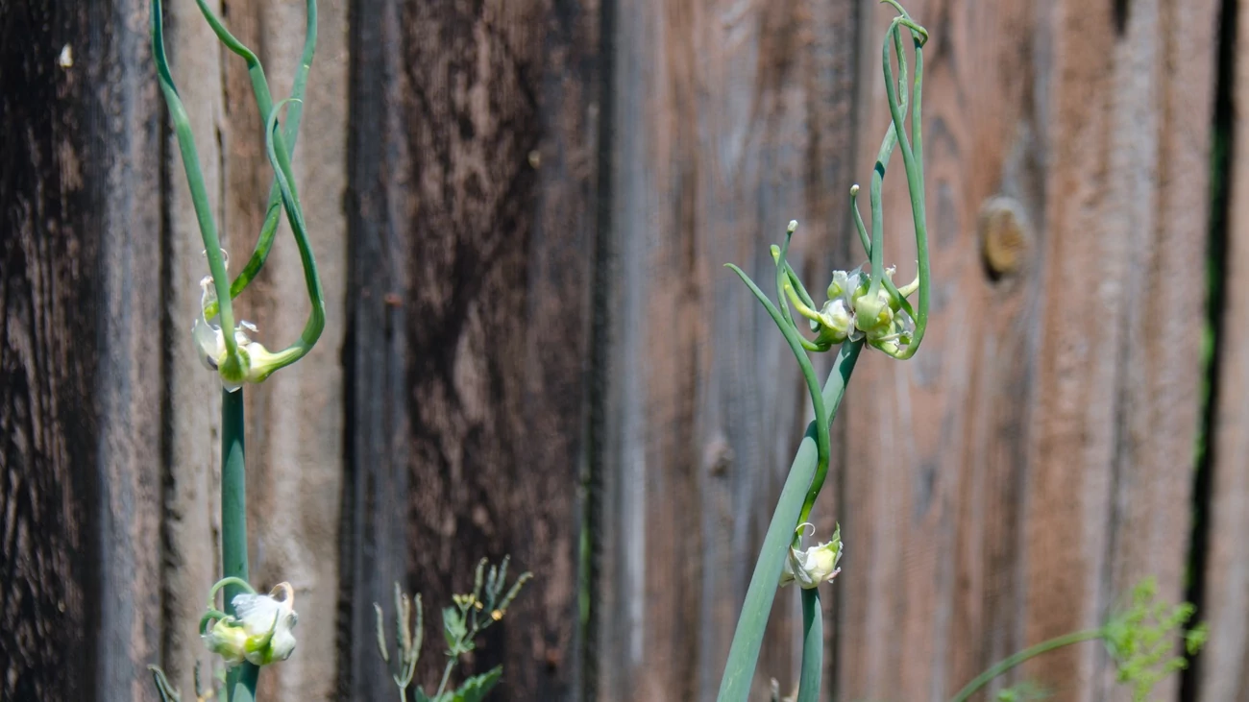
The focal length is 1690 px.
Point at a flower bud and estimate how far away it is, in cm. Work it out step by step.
Location: (257, 628)
Opposite edges: (213, 652), (294, 607)
Size in pixels = sqrt((294 - 213)^2 + (652 - 607)^2) = 93 px
True size: about 3.0 cm
Distance = focal length * true size / size in pixels = 1690 * 3.0 / 93 = 54.5 cm
